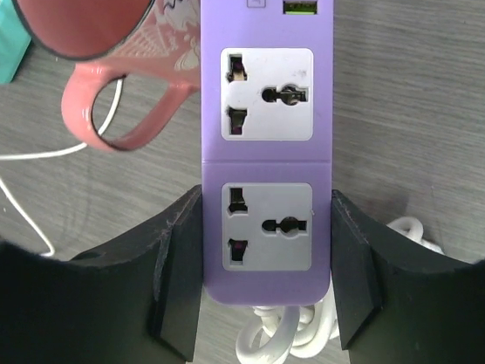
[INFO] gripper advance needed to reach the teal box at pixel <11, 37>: 0.169 meters
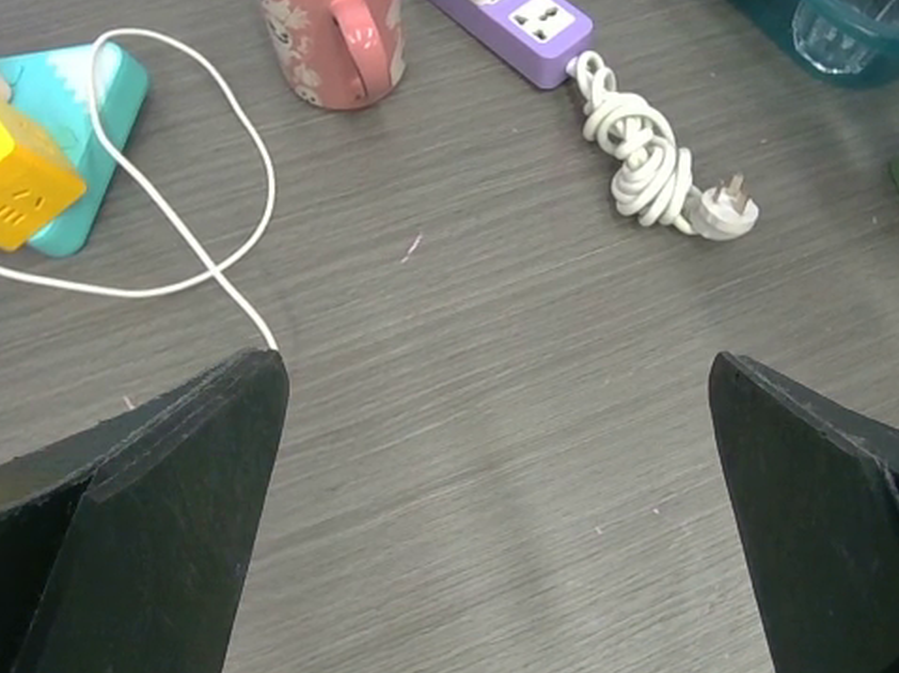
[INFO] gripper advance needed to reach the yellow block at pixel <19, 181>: 0.211 meters
